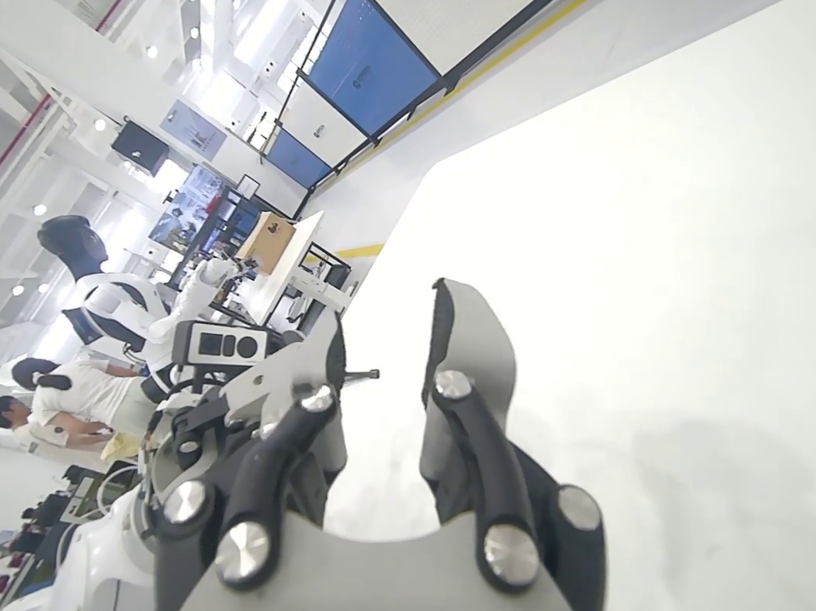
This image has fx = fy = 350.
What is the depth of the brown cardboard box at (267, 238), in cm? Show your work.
Real size ≈ 30.1 cm
Endpoints: (255, 260), (280, 217)
Size in pixels = sqrt((280 - 255)^2 + (260 - 217)^2) = 50 px
Distance = focal length * real size / size in pixels = 350 * 30.1 / 50 = 210.7 cm
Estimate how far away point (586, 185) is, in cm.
34.4
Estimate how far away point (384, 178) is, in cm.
329.7
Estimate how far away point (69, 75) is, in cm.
319.9
